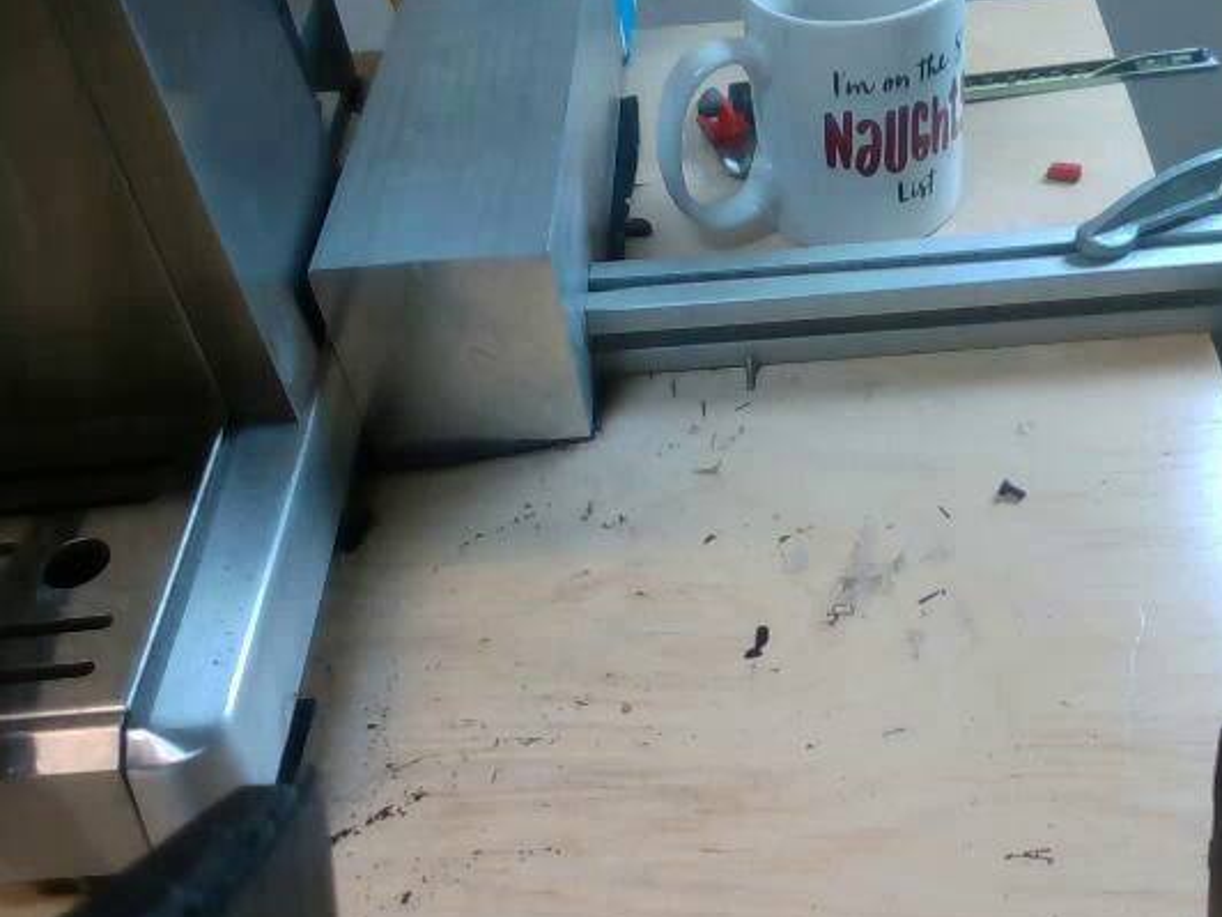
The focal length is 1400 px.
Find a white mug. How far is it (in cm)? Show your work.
Location: (862, 90)
Edges: (662, 110), (958, 110)
Size in pixels = 958 − 662 = 296 px
Actual size ≈ 11.2 cm
Distance from the camera = focal length × actual size ÷ size in pixels = 1400 × 11.2 ÷ 296 = 53.0 cm
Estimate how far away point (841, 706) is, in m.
0.408
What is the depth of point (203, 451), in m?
0.422
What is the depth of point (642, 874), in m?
0.376
